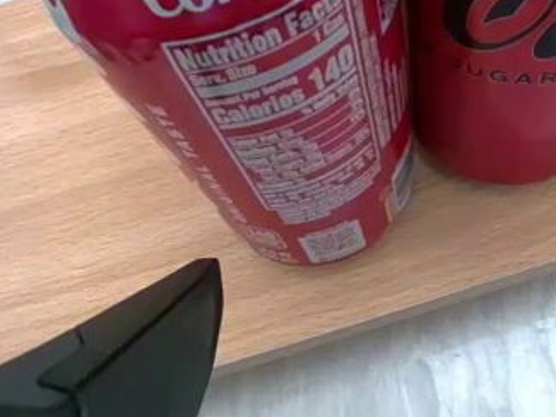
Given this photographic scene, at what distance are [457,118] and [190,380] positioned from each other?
0.313ft

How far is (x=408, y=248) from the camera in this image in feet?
0.559

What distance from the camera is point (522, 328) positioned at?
193 millimetres

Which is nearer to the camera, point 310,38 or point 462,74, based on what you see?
point 310,38

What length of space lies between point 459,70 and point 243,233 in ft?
0.238

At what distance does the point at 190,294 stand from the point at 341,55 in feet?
0.165

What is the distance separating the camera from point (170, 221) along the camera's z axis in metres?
0.195

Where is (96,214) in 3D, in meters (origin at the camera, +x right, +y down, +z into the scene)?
(-0.063, 0.002, 0.204)

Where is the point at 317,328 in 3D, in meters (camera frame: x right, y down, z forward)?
(0.012, 0.036, 0.166)

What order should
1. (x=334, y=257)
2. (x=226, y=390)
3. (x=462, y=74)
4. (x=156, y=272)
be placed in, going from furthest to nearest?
1. (x=226, y=390)
2. (x=156, y=272)
3. (x=334, y=257)
4. (x=462, y=74)

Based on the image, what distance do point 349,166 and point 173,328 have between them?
62mm

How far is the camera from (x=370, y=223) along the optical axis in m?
0.157

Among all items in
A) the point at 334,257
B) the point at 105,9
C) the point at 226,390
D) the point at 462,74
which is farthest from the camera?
the point at 226,390

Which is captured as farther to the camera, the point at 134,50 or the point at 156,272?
the point at 156,272

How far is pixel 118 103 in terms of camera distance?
22.5 centimetres

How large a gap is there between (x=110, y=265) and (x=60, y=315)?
0.071ft

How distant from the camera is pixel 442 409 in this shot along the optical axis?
18.9 cm

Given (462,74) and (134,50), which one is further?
(462,74)

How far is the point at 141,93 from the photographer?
0.337 feet

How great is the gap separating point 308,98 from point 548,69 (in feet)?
0.187

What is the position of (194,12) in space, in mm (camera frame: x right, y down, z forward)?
(-12, -29, 85)

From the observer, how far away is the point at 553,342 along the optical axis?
188 mm

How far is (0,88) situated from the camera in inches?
9.61
